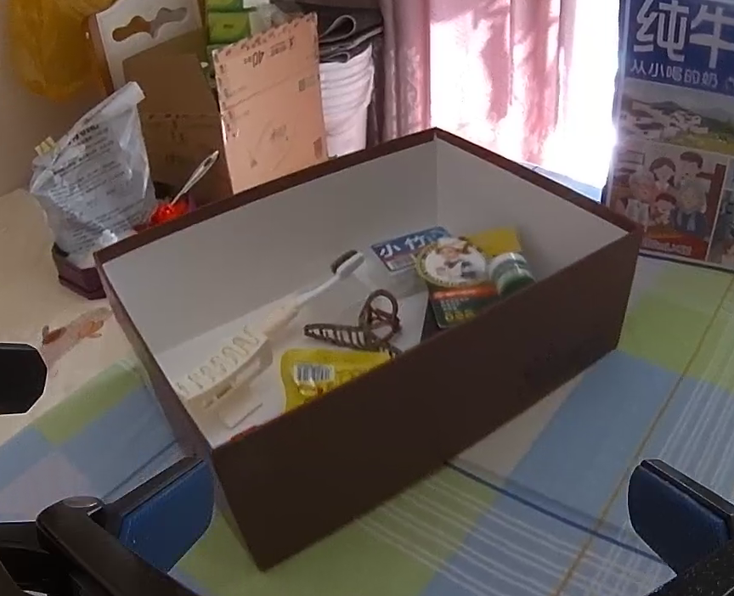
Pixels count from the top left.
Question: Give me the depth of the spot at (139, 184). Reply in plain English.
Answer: Looking through the camera, the spot at (139, 184) is about 1.24 m away.

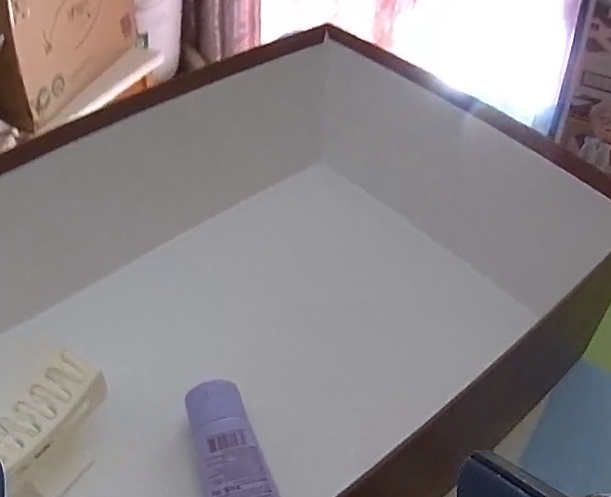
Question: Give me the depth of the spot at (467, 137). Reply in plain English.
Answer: Looking through the camera, the spot at (467, 137) is about 0.41 m away.

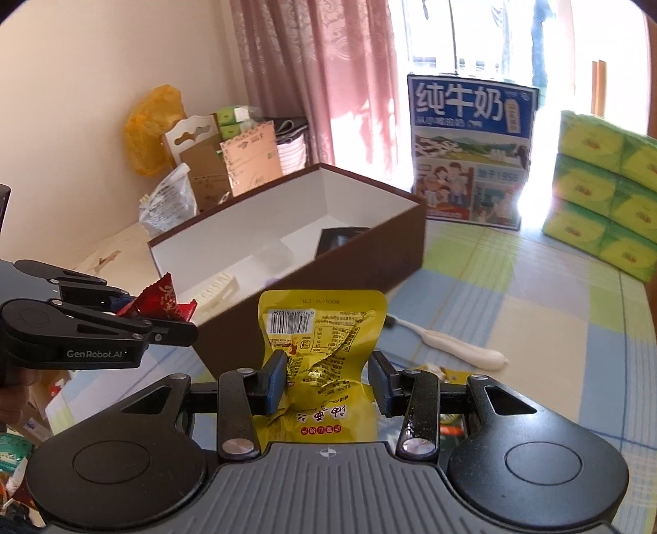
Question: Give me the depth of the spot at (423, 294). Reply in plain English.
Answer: Looking through the camera, the spot at (423, 294) is about 0.43 m away.

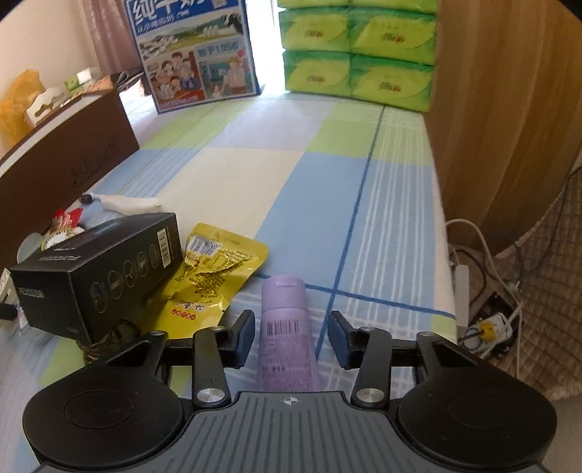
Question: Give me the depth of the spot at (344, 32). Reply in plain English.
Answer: Looking through the camera, the spot at (344, 32) is about 0.32 m away.

